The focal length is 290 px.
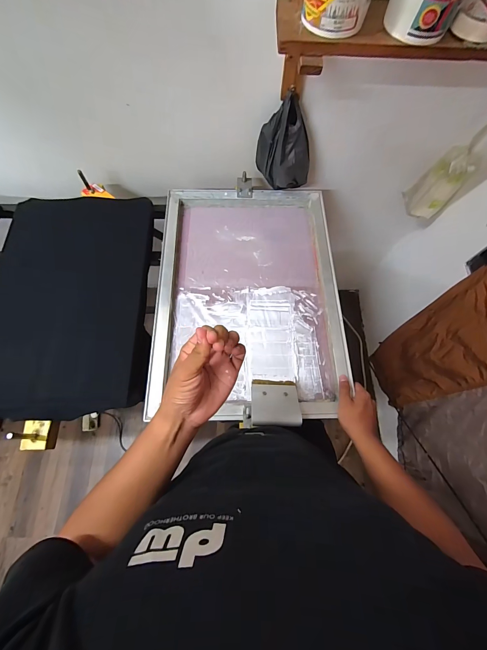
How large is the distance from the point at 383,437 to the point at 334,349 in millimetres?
963

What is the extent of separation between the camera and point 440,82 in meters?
0.80

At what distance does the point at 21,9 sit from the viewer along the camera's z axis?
2.285 ft

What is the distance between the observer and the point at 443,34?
1.626ft

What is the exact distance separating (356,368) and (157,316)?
37.10 inches

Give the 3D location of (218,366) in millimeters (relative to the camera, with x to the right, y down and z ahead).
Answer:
(-34, 56, 393)

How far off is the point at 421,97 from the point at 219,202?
0.66 metres

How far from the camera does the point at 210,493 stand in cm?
31.4

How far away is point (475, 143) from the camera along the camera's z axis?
2.716 feet

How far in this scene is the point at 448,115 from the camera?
0.83 meters

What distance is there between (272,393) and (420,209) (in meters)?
0.88

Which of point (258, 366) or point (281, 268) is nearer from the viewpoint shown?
point (258, 366)

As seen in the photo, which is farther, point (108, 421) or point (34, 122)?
point (108, 421)

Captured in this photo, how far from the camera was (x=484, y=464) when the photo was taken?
2.521 ft

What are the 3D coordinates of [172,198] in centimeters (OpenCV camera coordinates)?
(-20.9, -37.4, 85.8)

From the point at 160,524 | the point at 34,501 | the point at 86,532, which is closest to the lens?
the point at 160,524

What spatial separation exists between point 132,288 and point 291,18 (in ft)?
2.04

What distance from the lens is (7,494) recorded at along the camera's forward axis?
1.31 m

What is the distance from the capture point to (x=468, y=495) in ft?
2.69

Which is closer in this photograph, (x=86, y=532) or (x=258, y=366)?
(x=86, y=532)

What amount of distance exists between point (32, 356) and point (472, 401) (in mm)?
1197

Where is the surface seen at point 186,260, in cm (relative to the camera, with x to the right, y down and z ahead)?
(-16.0, -18.0, 80.7)

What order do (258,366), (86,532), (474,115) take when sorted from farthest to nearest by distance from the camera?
1. (474,115)
2. (258,366)
3. (86,532)
